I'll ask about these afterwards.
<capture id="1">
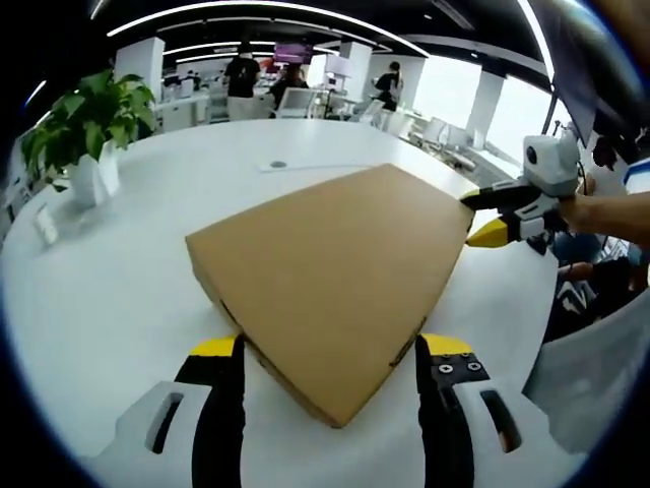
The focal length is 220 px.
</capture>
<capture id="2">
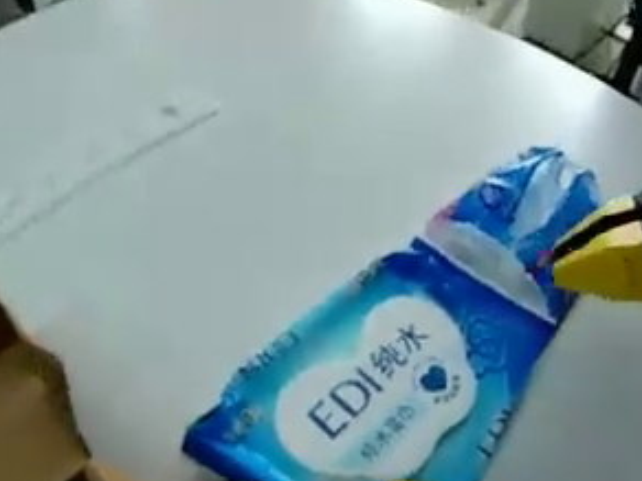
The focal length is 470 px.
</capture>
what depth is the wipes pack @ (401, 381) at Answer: The wipes pack @ (401, 381) sits about 22 cm away.
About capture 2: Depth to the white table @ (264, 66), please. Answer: The camera is 48 cm from the white table @ (264, 66).
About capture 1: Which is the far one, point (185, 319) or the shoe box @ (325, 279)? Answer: I'd go with point (185, 319).
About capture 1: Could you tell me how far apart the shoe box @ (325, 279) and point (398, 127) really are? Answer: Around 420 cm.
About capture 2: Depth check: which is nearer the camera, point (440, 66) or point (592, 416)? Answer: Point (592, 416) sits closer.
